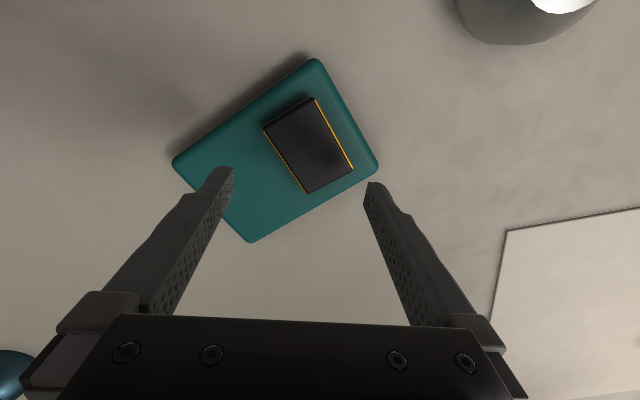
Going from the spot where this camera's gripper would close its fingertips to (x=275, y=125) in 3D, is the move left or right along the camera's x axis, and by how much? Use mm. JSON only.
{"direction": "left", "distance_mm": 19}

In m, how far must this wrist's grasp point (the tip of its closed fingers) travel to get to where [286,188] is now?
0.057

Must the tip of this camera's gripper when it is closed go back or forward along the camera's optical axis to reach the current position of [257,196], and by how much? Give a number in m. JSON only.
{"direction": "forward", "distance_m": 0.057}

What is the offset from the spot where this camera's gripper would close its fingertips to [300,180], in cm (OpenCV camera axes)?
(-0.3, -0.7, 3.7)

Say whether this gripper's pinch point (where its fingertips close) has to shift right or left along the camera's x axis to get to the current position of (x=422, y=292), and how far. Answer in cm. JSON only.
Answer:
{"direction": "right", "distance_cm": 4.6}

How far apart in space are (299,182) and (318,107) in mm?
57

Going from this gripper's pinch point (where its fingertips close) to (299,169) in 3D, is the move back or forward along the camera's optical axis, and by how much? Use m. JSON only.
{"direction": "forward", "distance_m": 0.033}

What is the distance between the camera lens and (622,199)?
271 millimetres

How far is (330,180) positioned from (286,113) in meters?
0.058

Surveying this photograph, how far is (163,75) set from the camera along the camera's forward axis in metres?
0.197

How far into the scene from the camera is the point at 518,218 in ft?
0.905

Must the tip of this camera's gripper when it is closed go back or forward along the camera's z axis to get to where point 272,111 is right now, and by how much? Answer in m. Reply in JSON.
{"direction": "forward", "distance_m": 0.025}

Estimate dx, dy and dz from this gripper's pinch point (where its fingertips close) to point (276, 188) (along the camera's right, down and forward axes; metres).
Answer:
(-0.024, -0.001, 0.055)

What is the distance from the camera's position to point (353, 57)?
197 mm

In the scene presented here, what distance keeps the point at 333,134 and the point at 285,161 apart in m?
0.040

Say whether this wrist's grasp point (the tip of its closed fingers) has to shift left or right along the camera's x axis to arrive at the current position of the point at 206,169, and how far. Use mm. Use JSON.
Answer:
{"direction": "left", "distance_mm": 77}

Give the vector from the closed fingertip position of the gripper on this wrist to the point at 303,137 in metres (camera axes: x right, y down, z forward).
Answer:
(0.000, -0.036, 0.022)

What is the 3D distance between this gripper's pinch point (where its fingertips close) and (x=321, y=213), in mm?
97

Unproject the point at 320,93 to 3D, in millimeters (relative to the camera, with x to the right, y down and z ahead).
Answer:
(0, -74, 188)

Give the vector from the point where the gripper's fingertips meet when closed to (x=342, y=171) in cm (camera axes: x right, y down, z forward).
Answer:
(2.8, -1.3, 3.6)
